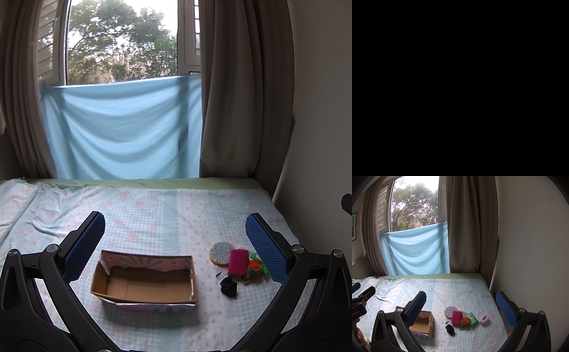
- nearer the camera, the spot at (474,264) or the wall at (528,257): wall at (528,257)
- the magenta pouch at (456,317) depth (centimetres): 47.8
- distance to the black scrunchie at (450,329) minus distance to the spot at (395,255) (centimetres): -61.4
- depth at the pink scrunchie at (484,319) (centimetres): 46.4
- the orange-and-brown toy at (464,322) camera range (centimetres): 44.2
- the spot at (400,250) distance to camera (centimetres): 100.5
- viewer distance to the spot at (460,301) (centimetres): 65.4
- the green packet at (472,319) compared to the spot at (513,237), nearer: green packet at (472,319)
